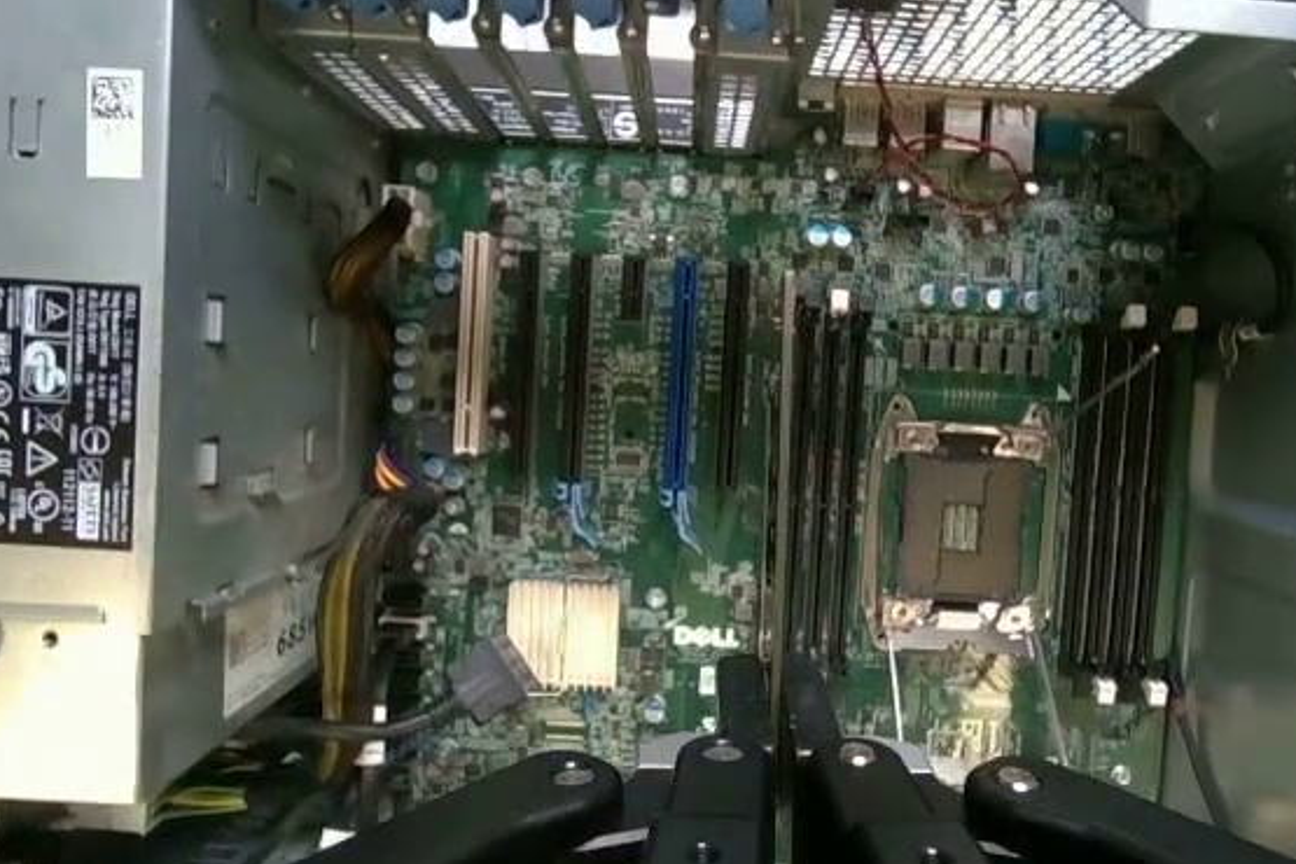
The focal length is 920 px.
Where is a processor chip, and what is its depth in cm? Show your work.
Location: (963, 505)
Edge pixels: (958, 598), (968, 460)
Span in pixels = √((968 − 958)² + (598 − 460)²) = 138 px
Actual span ≈ 5.6 cm
Distance from the camera = focal length × actual span ÷ span in pixels = 920 × 5.6 ÷ 138 = 37.3 cm
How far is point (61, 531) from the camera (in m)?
0.221
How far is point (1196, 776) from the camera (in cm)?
36.3
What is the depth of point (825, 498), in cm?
36.7
